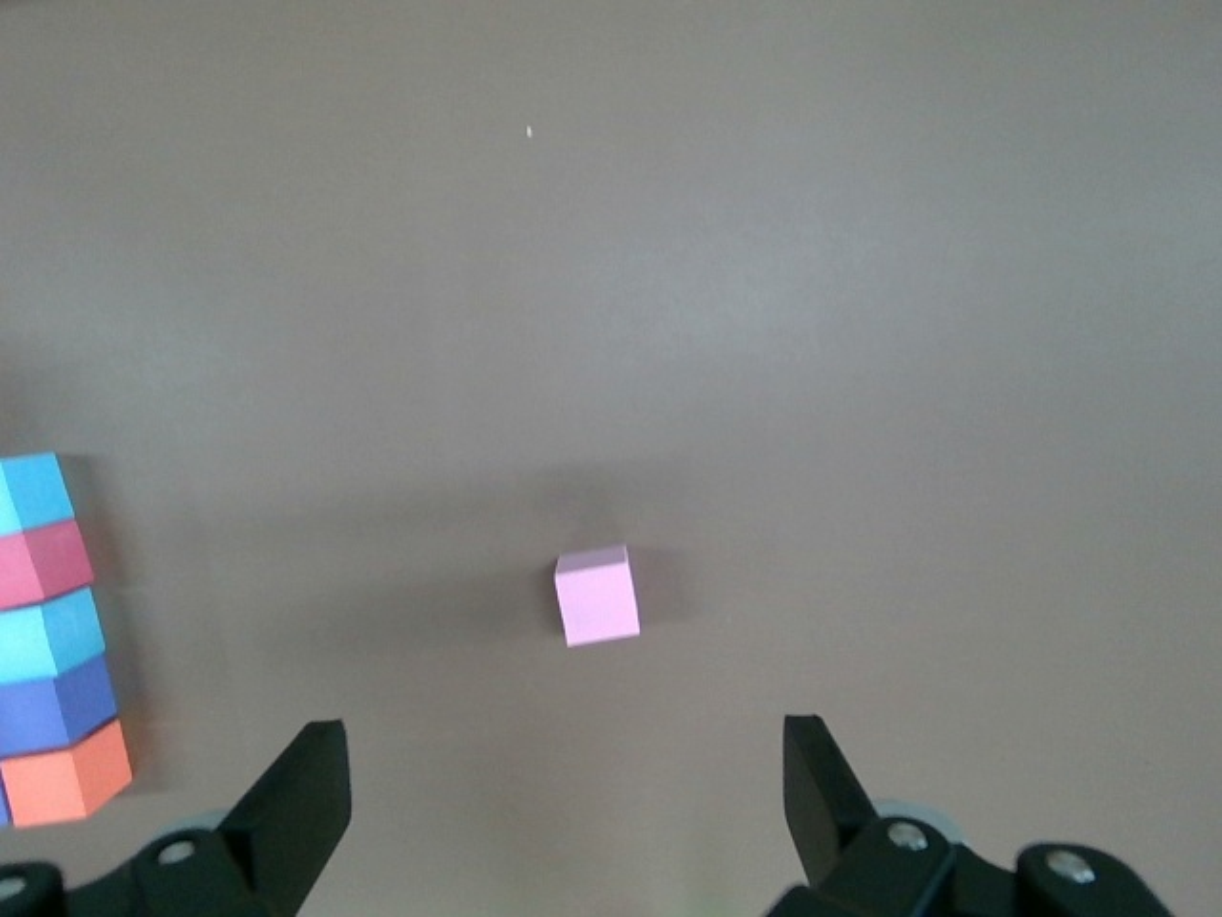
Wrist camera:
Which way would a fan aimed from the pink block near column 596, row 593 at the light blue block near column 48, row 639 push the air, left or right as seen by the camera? left
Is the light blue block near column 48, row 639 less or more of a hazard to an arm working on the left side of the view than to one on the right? more
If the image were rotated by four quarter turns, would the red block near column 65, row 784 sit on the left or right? left
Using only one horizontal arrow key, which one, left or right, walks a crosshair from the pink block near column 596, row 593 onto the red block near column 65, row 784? left
